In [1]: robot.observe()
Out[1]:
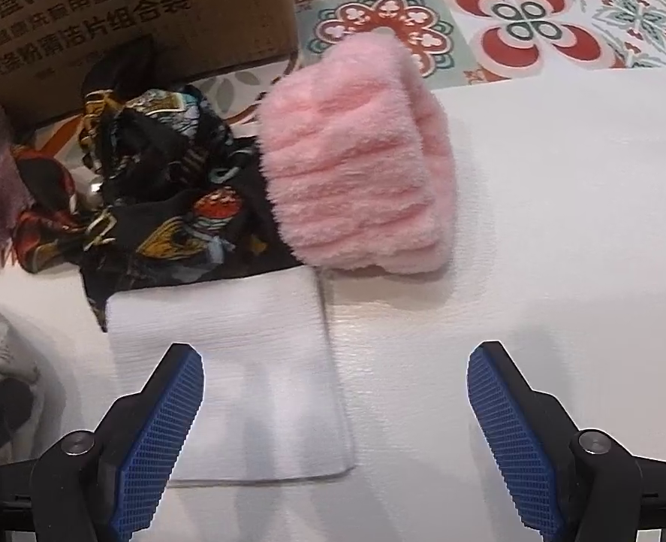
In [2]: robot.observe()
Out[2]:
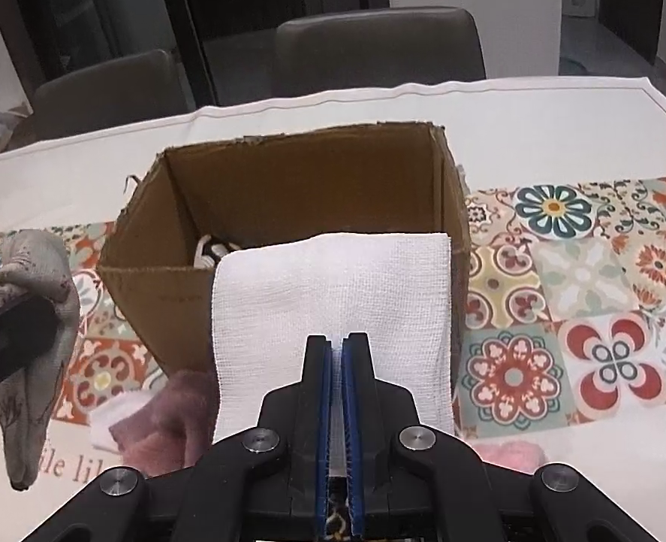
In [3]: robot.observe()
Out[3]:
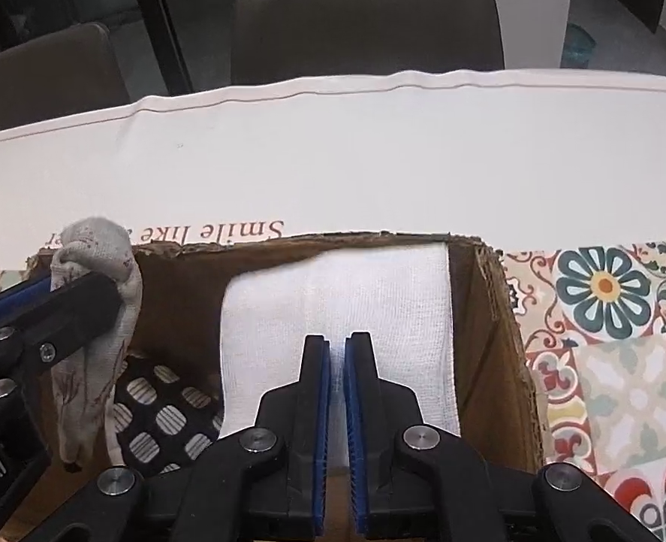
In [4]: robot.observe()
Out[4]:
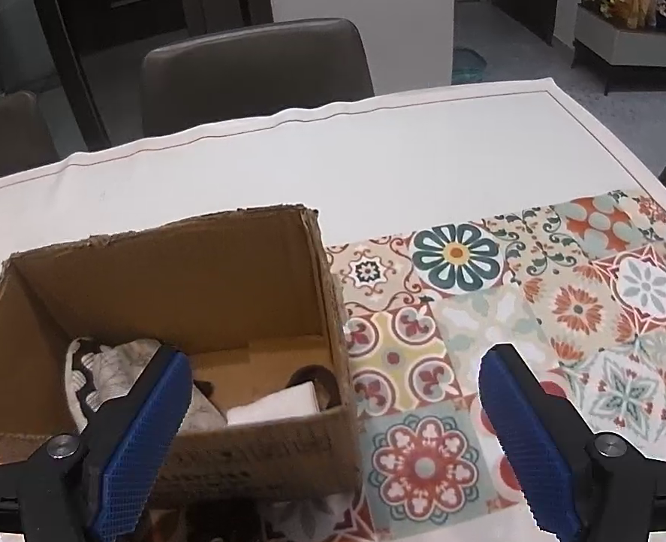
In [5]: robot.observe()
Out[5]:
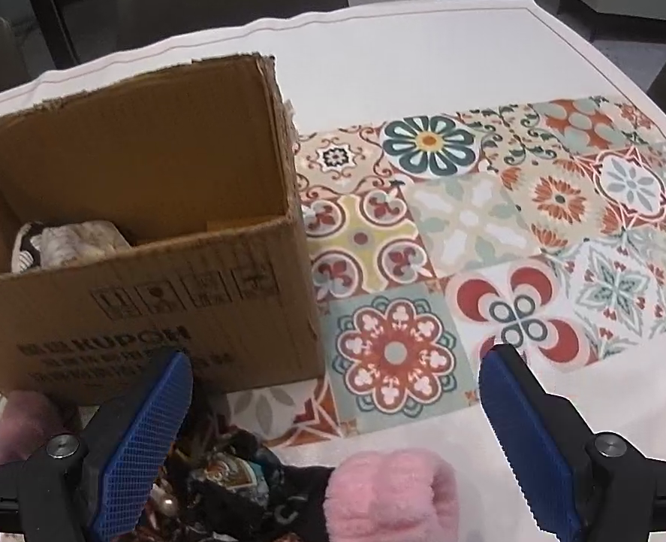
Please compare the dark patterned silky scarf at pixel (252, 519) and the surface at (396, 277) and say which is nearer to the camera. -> dark patterned silky scarf at pixel (252, 519)
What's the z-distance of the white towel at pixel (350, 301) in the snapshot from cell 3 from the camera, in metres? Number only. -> 0.141
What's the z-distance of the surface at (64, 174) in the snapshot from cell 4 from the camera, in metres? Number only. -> 0.637
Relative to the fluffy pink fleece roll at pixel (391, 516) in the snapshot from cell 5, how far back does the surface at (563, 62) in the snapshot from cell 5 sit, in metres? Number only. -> 0.335
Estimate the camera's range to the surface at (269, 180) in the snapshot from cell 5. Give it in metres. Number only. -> 0.343
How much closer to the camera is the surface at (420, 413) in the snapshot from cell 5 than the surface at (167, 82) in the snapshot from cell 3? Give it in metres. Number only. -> 1.270
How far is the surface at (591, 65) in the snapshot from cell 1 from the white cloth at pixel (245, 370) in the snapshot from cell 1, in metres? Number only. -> 0.240
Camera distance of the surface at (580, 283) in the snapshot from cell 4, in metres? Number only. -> 0.420
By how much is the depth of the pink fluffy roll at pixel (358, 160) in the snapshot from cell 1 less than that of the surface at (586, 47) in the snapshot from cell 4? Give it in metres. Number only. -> 1.965
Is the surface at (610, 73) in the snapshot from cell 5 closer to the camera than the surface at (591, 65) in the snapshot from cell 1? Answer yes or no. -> no
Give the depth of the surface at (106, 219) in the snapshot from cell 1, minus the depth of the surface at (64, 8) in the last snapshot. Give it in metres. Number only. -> -2.543
